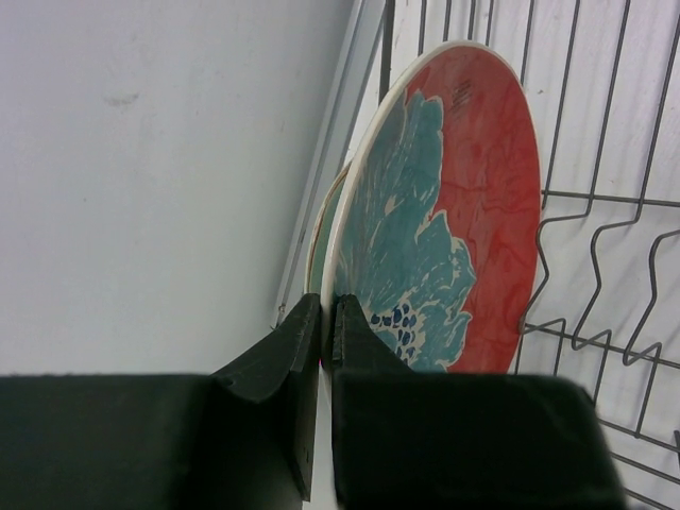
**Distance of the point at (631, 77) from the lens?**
approx. 278 mm

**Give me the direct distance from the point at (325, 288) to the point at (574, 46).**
approx. 292 mm

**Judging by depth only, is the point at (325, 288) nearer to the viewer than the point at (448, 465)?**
no

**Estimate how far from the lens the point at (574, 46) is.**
approx. 297 mm

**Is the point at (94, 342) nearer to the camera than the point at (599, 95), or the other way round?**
the point at (599, 95)

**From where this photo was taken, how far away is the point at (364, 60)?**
approx. 420 mm

